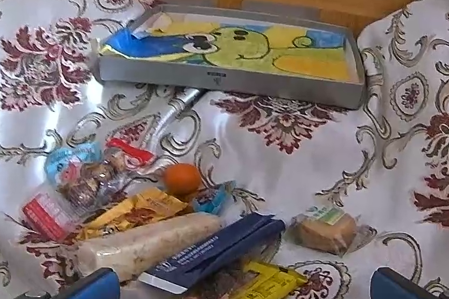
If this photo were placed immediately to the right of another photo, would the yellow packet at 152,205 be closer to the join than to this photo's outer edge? yes
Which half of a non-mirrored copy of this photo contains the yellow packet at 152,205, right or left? left
